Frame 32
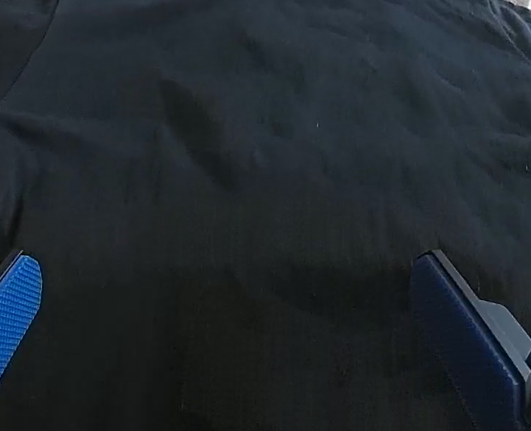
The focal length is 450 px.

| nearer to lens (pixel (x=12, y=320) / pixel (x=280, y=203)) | pixel (x=12, y=320) |
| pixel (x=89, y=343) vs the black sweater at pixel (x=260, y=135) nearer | pixel (x=89, y=343) |
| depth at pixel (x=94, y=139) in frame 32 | 22.8 centimeters |
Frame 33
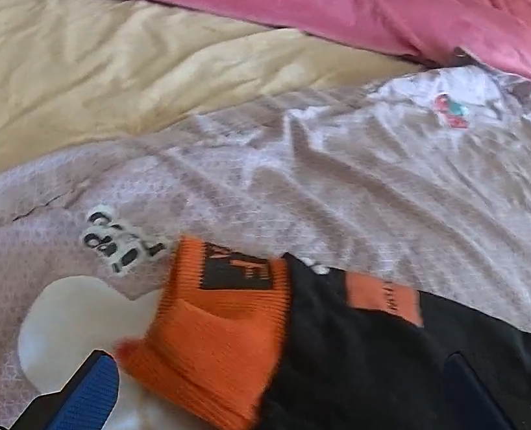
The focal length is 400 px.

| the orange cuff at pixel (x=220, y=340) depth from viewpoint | 13.2 centimeters |
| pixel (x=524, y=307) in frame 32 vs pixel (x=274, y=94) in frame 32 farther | pixel (x=274, y=94) in frame 32 |
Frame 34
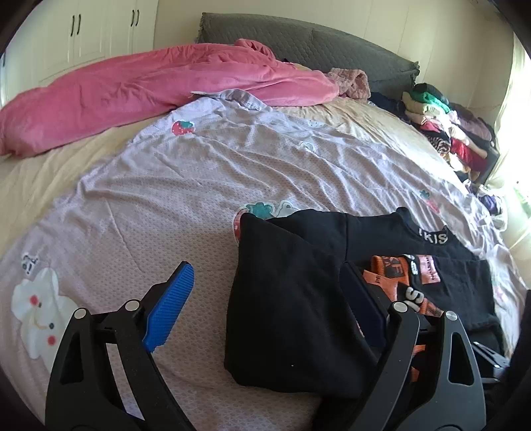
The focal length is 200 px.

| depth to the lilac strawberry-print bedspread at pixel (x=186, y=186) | 25.2 centimeters |
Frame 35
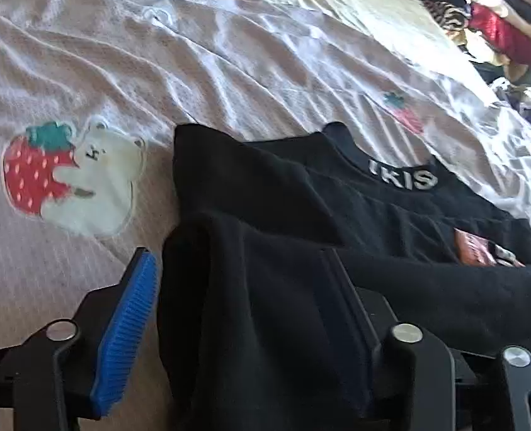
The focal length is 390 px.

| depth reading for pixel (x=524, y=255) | 35.3 centimeters |
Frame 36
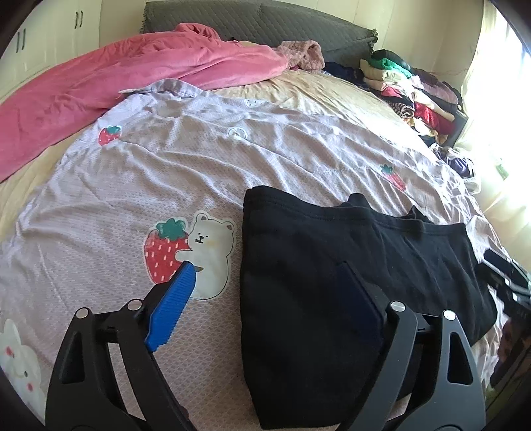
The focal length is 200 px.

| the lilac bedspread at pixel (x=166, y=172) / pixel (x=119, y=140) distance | 17.5 centimeters |
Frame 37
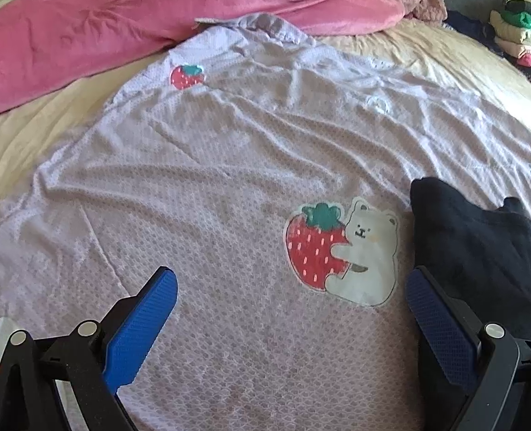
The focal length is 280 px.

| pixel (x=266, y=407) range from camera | 13.6 centimeters |
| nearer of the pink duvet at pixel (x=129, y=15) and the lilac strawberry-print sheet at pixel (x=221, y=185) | the lilac strawberry-print sheet |
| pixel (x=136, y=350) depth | 7.9 centimeters |
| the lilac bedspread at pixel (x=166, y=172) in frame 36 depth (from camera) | 24.2 centimeters |
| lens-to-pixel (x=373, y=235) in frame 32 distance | 21.2 centimeters |
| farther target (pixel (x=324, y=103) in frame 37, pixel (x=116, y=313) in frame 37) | pixel (x=324, y=103) in frame 37 |
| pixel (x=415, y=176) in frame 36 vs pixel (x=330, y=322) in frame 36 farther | pixel (x=415, y=176) in frame 36 |
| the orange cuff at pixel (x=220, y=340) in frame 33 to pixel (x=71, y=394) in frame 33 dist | 6.1 centimeters |
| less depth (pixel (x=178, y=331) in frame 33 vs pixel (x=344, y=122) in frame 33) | pixel (x=178, y=331) in frame 33 |
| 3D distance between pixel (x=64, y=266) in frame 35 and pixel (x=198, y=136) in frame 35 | 11.2 centimeters |
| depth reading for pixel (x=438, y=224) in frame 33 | 24.6 centimeters |
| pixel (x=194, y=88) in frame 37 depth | 34.2 centimeters |
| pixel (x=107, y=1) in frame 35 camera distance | 32.0 centimeters |
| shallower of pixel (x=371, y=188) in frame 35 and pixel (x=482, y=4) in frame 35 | pixel (x=371, y=188) in frame 35 |
